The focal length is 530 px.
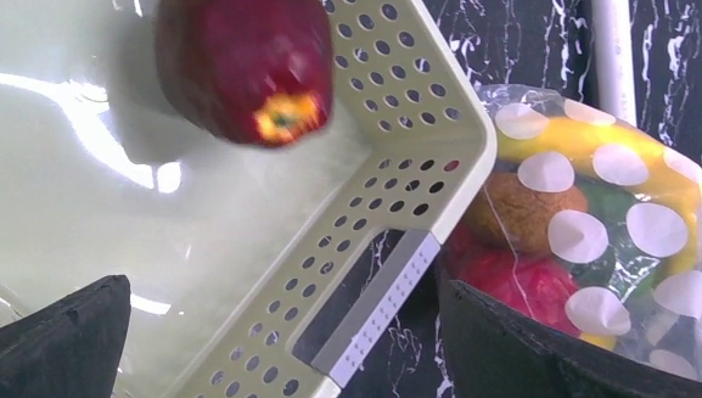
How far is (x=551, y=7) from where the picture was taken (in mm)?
433

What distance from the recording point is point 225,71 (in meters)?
0.184

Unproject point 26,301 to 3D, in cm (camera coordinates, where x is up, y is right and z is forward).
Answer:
(-4.3, -13.9, 20.8)

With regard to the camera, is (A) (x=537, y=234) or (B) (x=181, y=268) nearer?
(B) (x=181, y=268)

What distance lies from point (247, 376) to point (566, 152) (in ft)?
0.687

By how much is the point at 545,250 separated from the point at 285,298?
13.6 centimetres

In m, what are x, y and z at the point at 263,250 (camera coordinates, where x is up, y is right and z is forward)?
(-0.028, -0.048, 0.280)

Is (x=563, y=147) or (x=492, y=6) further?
(x=492, y=6)

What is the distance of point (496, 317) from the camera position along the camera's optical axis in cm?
11.3

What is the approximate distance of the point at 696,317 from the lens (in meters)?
0.253

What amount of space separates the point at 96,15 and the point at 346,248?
0.160 metres

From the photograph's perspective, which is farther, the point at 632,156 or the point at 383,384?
the point at 383,384

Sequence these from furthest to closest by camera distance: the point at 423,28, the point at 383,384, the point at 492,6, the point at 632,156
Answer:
the point at 492,6 → the point at 383,384 → the point at 632,156 → the point at 423,28

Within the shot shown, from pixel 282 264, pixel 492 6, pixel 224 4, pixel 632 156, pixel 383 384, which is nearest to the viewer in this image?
pixel 224 4

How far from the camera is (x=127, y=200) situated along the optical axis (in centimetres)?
23.6

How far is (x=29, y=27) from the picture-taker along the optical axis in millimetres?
210

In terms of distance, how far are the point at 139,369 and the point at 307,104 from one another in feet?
0.499

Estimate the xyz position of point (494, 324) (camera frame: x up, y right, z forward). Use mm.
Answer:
(-26, 30, 112)

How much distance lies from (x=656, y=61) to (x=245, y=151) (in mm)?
443

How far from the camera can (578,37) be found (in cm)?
45.6

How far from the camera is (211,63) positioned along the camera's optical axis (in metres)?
0.185

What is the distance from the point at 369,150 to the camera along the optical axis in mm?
317

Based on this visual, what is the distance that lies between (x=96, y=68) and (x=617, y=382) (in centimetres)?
22.9
